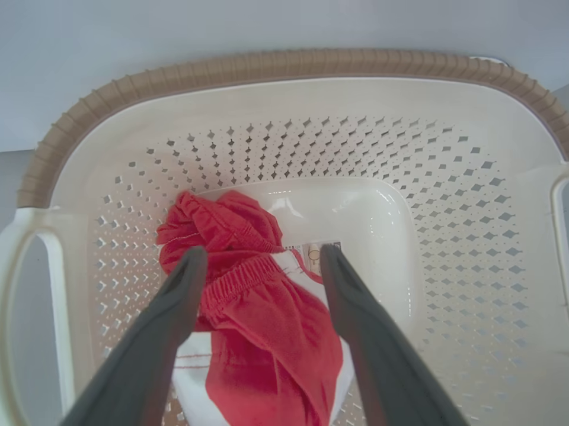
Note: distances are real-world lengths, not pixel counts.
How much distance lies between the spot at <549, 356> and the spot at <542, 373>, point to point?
1.1 cm
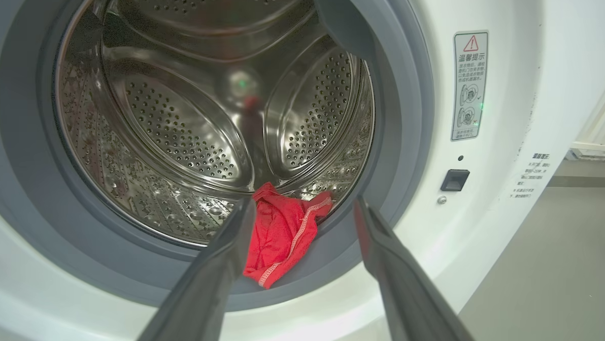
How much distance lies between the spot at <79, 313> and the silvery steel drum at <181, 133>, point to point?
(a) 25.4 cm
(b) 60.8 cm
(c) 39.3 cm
c
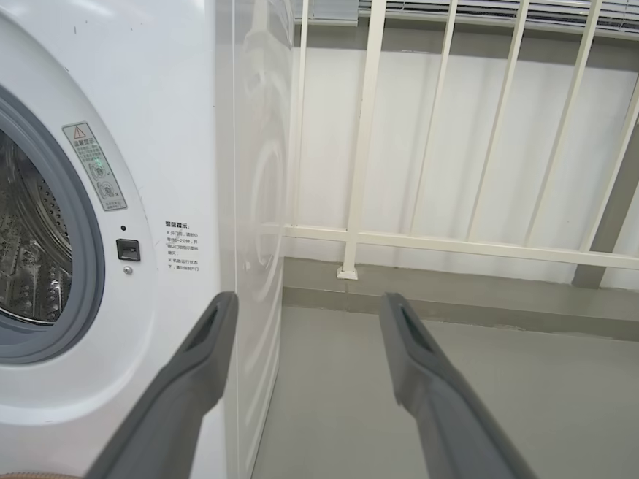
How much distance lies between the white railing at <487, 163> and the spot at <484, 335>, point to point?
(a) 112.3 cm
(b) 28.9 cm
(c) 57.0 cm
c
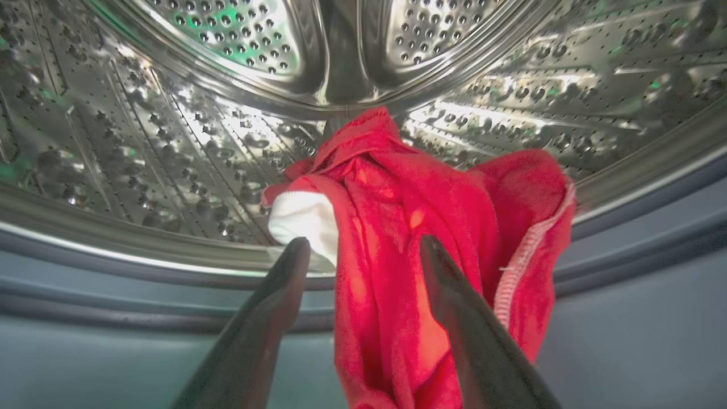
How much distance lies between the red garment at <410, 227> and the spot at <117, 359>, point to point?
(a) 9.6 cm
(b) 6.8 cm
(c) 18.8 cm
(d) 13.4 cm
d
